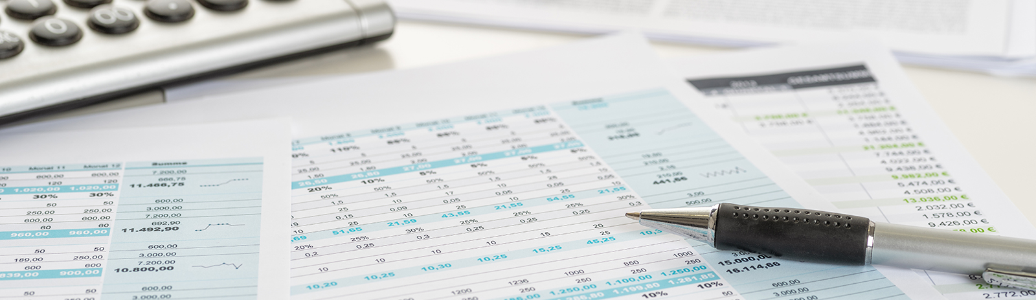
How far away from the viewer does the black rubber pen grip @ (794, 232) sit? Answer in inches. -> Estimated at 11.0in.
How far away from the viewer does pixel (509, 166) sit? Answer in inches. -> Estimated at 12.8in.
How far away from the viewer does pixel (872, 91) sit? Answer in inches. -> Estimated at 14.6in.
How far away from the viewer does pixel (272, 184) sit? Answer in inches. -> Estimated at 12.2in.
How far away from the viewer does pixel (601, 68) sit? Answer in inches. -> Estimated at 14.8in.
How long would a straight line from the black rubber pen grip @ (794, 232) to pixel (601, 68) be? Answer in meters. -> Just about 0.114m.
